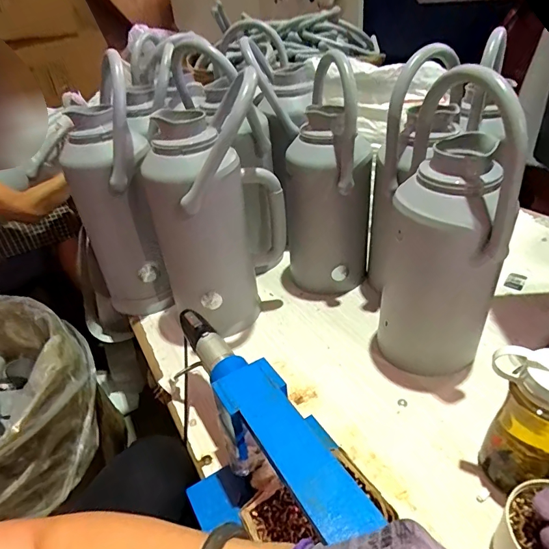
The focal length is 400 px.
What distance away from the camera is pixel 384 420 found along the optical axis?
0.59 m

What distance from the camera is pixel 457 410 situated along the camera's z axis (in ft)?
1.95

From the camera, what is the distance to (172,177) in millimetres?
592

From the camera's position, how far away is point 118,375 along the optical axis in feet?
4.83

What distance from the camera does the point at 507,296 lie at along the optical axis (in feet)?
2.58

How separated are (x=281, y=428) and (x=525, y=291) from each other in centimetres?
63.4

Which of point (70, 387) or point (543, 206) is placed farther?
point (543, 206)

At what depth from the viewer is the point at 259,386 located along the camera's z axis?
0.44 metres

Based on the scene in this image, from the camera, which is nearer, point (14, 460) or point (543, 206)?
point (14, 460)

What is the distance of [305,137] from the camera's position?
0.70m

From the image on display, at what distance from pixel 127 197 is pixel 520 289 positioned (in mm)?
769

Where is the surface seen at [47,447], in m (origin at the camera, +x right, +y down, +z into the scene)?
(-0.443, 0.338, 0.780)

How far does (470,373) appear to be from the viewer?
0.64 meters

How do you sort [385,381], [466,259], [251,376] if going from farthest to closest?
[385,381] > [466,259] > [251,376]

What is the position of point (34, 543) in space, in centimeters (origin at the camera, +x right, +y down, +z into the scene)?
(-17.8, 19.9, 29.6)

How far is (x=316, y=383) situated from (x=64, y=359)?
0.57 metres

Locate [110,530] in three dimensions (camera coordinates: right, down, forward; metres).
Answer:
(-0.124, 0.195, 0.304)

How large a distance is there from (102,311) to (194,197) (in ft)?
3.12

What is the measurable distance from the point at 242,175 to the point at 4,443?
63.8 centimetres

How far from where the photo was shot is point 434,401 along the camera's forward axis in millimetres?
610

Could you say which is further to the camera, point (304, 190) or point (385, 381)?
point (304, 190)

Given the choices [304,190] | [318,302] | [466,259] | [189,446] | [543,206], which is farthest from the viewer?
[543,206]

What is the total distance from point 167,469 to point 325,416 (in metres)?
0.23
